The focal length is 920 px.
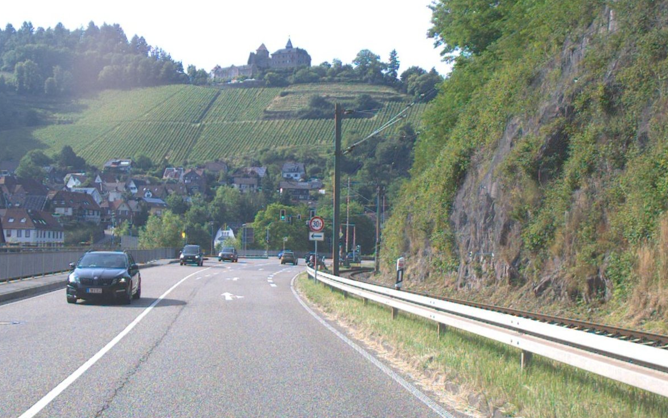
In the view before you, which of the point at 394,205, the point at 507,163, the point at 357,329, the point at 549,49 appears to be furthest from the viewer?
the point at 394,205

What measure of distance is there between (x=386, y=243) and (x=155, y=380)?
62934 millimetres

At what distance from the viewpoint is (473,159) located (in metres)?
43.0

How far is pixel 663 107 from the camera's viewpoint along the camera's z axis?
27.4 meters

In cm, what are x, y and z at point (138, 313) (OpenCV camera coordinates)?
(-478, 243, 2205)

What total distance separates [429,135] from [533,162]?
97.1ft

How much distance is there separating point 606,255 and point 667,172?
430 cm

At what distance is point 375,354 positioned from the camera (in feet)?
45.8

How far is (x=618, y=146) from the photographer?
2997 centimetres

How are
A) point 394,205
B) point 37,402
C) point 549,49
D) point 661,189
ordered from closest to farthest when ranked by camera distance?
1. point 37,402
2. point 661,189
3. point 549,49
4. point 394,205

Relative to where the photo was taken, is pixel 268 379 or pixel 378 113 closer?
pixel 268 379

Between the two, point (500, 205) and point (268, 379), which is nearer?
point (268, 379)

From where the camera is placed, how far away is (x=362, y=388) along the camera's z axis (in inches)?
410

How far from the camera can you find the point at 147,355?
13405mm

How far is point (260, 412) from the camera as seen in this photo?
8763 mm

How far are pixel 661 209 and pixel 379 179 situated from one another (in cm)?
5309

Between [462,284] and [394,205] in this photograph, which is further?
[394,205]

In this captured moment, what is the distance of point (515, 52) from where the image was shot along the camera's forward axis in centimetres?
4605

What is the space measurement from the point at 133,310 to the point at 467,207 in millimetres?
24790

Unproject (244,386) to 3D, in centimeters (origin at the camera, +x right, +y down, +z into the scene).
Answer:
(-102, 194, 1045)

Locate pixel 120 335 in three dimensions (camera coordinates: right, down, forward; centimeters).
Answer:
(-386, 218, 1632)

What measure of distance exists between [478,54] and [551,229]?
102 feet

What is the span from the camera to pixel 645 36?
2967cm
